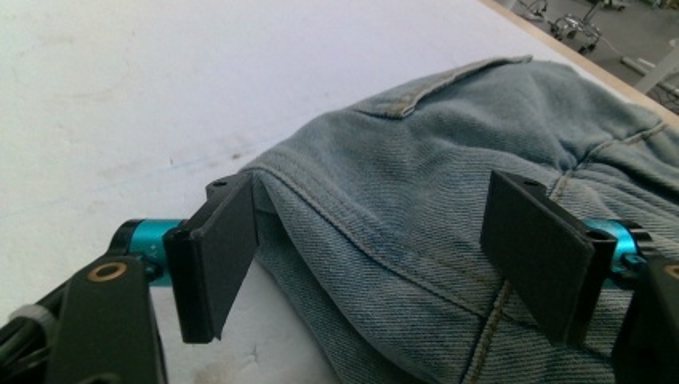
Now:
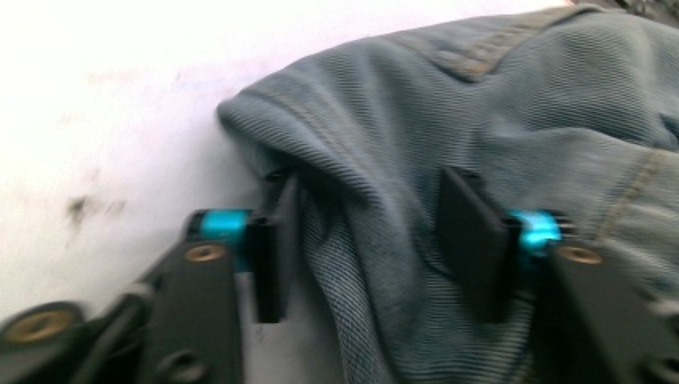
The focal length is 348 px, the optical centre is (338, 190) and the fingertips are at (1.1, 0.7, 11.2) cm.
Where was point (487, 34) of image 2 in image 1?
[415, 86]
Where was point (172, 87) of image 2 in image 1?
[168, 170]
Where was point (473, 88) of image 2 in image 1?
[403, 124]
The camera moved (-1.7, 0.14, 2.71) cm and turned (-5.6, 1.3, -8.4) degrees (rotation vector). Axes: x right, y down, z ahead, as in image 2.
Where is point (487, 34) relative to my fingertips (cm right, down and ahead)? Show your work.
In image 1: (415, 86)
Lens distortion: small
Without the rotation = (415, 86) rotated by (5.6, -1.3, 8.4) degrees = (426, 61)
Parallax in x = 426 - 487 = -61 px
Pixels from centre = 426 - 338 = 88 px
Depth = (focal length * move right - pixels from centre * move ahead) / parallax = (348 * (-1.7) - 88 * 2.71) / (-61) = (-591.6 - 238.48) / (-61) = -830.08 / (-61) = 13.6 cm
Right of the camera = (x - centre x) * depth / focal length = (487 - 338) * 13.6 / 348 = 5.8 cm
Down from the camera = (y - centre y) * depth / focal length = (34 - 190) * 13.6 / 348 = -6.1 cm
Offset = (right, down, depth) - fingertips = (5.8, -6.1, 13.6) - (1.1, 0.7, 11.2) = (4.7, -6.8, 2.4) cm
Would closing now pinch that exact spot? no
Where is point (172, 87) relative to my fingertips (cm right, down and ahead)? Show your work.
In image 1: (168, 170)
Lens distortion: small
Without the rotation = (168, 170) rotated by (5.6, -1.3, 8.4) degrees = (163, 109)
Parallax in y = 109 - 87 = 22 px
Pixels from centre = 109 - 190 = -81 px
Depth = (focal length * move down - pixels from centre * move ahead) / parallax = (348 * 0.14 - (-81) * 2.71) / 22 = (48.72 - (-219.51)) / 22 = 268.23 / 22 = 12.2 cm
Right of the camera = (x - centre x) * depth / focal length = (172 - 338) * 12.2 / 348 = -5.8 cm
Down from the camera = (y - centre y) * depth / focal length = (87 - 190) * 12.2 / 348 = -3.6 cm
Offset = (right, down, depth) - fingertips = (-5.8, -3.6, 12.2) - (1.1, 0.7, 11.2) = (-6.9, -4.3, 1.0) cm
Would closing now pinch that exact spot? no
